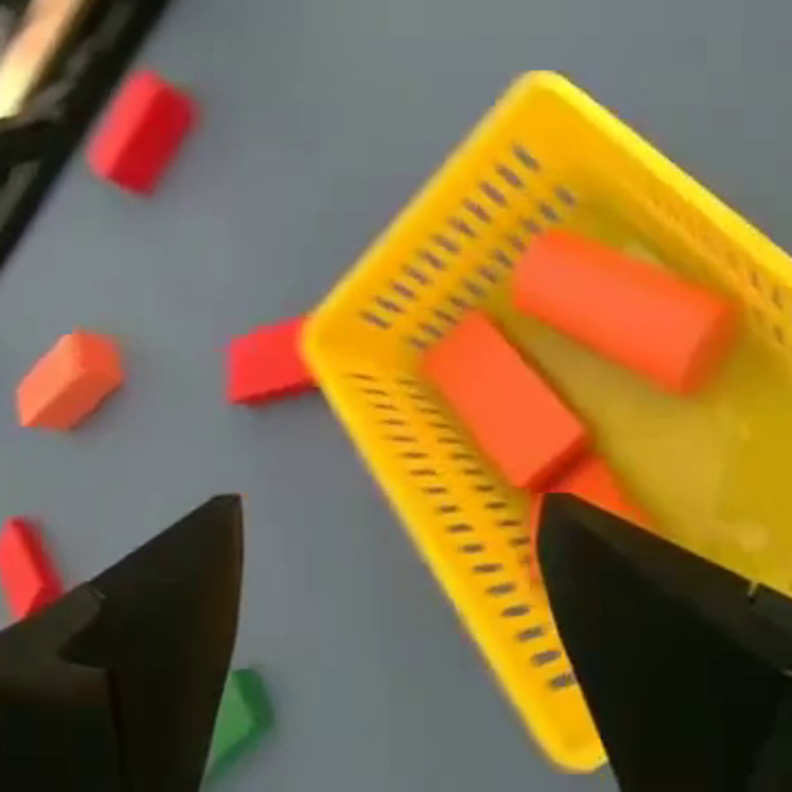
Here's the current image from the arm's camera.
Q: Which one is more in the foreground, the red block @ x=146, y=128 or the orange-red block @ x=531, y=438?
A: The orange-red block
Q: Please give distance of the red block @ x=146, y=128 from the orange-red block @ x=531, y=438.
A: 0.287m
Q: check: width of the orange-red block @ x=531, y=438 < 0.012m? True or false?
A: False
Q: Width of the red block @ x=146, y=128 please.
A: 0.043m
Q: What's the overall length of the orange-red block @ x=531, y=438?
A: 0.060m
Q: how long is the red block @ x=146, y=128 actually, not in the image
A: 0.061m
